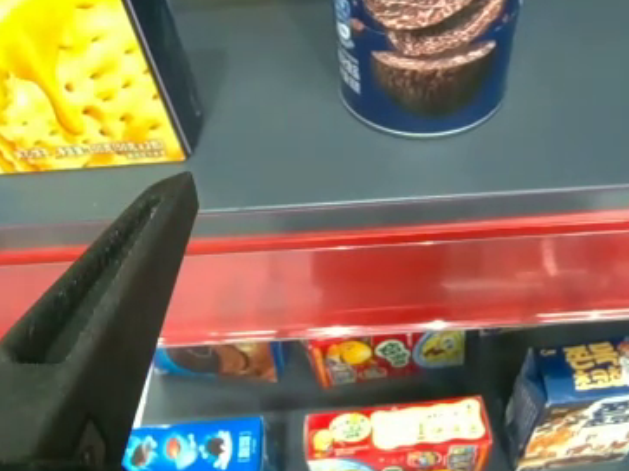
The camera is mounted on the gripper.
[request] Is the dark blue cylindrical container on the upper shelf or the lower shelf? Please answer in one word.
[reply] Upper
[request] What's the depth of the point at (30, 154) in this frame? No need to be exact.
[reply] approx. 8 in
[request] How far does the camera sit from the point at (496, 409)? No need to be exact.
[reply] approx. 20 in
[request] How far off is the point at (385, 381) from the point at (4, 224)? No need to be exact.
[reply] approx. 16 in
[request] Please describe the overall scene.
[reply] The photo shows dark grey store-style shelving with a glossy red strip along the front edge of the upper shelf. A yellow package and a dark blue cylindrical container stand on the upper shelf, while several red and blue packages sit on the level below. A black gripper finger extends into view from the left.
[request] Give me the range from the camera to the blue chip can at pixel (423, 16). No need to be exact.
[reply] approx. 7 in
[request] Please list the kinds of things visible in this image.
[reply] Snack boxes, a can, shelves, a gripper finger
